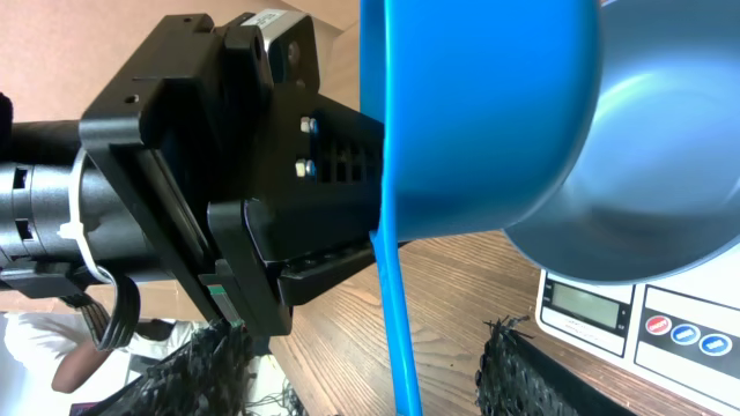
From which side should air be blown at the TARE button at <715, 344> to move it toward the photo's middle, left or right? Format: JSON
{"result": "right"}
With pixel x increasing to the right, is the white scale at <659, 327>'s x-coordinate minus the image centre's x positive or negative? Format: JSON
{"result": "positive"}
